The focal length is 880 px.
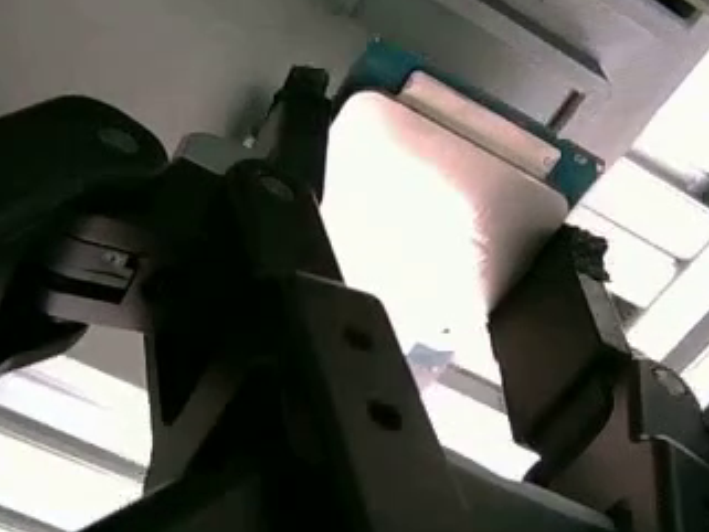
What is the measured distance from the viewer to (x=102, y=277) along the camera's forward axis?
0.333ft

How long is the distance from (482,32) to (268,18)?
4.4 centimetres

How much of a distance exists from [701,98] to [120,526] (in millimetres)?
169

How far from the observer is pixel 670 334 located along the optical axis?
23.1 centimetres

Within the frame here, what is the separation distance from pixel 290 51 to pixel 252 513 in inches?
5.09

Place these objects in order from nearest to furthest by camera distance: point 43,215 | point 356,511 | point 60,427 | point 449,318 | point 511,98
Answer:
point 356,511 → point 43,215 → point 449,318 → point 511,98 → point 60,427

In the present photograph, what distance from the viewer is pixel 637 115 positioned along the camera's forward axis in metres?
0.19

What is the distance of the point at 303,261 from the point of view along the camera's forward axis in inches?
3.84

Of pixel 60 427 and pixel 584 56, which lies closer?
pixel 584 56

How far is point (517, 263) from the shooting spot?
149 mm

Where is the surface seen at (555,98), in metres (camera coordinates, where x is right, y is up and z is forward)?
(0.041, 0.034, 0.177)

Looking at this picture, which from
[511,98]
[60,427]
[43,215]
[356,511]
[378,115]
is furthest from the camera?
[60,427]

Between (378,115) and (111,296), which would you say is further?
(378,115)

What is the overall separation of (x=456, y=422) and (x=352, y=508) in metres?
0.19

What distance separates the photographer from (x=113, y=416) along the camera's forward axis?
0.829 ft

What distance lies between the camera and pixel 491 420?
251 mm

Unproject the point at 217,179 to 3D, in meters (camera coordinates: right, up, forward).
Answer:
(-0.018, 0.011, 0.114)

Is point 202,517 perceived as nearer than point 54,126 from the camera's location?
Yes

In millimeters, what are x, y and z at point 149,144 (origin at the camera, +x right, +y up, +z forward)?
(-25, 15, 108)

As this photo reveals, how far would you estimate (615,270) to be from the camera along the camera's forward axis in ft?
0.73

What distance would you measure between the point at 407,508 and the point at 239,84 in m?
0.14

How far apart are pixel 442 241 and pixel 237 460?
7.5cm

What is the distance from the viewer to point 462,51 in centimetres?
17.3
